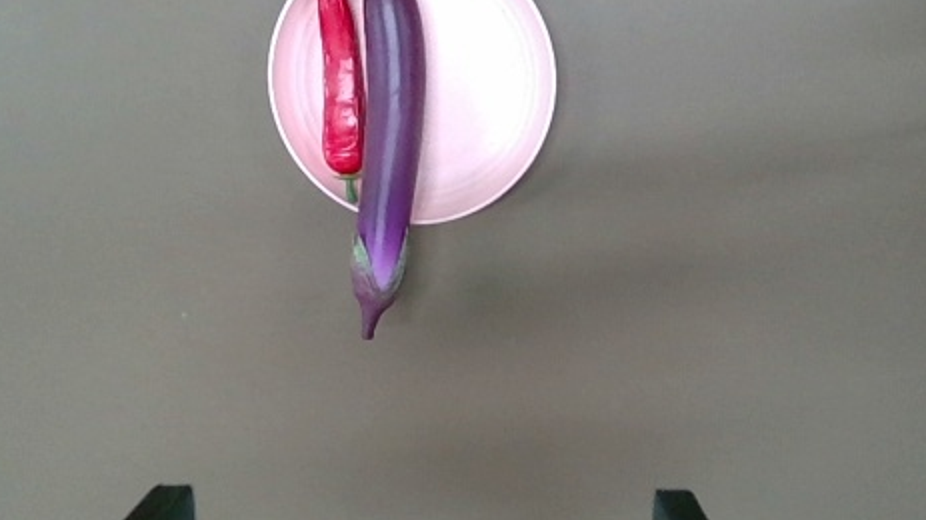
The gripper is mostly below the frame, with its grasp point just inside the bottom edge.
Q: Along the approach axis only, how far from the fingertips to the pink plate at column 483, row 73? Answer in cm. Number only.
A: 38.5
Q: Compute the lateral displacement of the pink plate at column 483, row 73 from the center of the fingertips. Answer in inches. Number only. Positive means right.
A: 0.6
